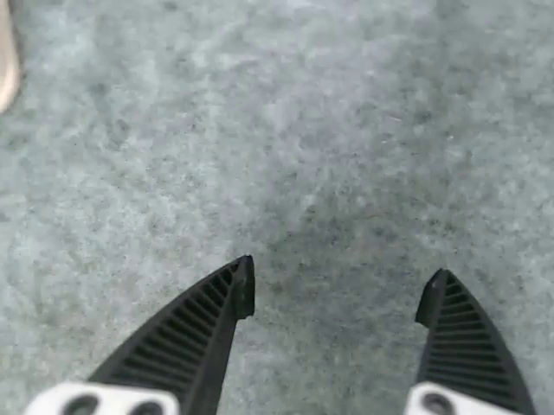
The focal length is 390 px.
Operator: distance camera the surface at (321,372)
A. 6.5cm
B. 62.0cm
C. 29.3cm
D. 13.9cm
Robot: D
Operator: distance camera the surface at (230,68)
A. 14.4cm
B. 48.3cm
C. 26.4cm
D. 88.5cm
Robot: A
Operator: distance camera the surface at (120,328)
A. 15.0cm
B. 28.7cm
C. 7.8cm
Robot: A
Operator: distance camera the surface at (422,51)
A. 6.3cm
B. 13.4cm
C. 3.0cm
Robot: B
